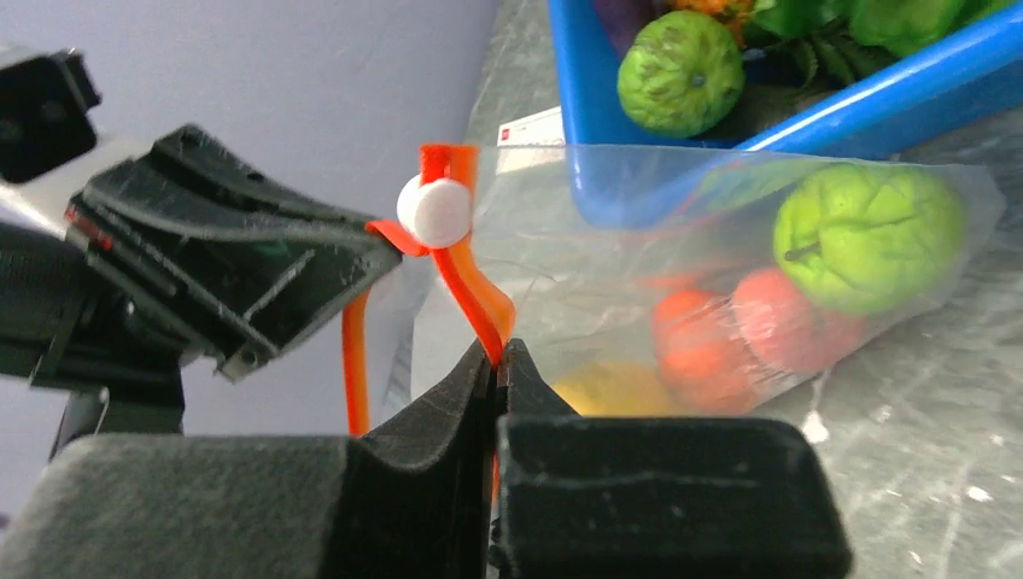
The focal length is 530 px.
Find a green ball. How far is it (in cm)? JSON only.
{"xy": [679, 72], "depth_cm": 29.8}
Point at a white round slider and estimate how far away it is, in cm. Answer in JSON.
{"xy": [434, 204], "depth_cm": 11.1}
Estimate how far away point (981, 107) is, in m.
0.26
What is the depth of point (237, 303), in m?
0.22
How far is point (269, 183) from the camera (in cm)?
22.7
